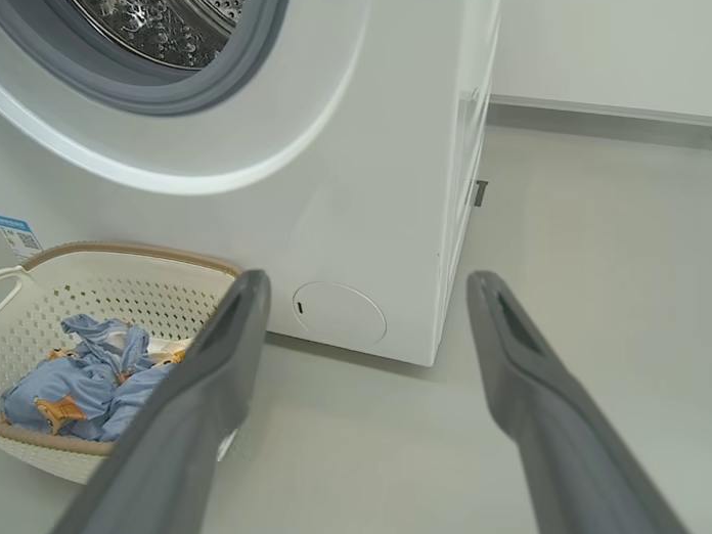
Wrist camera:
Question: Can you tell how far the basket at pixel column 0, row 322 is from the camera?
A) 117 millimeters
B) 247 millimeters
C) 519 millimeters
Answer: C) 519 millimeters

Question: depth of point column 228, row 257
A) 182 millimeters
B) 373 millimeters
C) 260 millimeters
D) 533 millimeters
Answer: D) 533 millimeters

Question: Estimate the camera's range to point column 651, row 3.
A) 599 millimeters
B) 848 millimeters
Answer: B) 848 millimeters

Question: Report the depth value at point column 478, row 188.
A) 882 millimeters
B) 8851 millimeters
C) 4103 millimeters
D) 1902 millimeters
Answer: A) 882 millimeters

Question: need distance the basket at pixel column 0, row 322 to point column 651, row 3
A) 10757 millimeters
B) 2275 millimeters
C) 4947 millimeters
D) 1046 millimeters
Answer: D) 1046 millimeters

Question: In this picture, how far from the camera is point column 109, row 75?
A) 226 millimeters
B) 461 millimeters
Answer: B) 461 millimeters

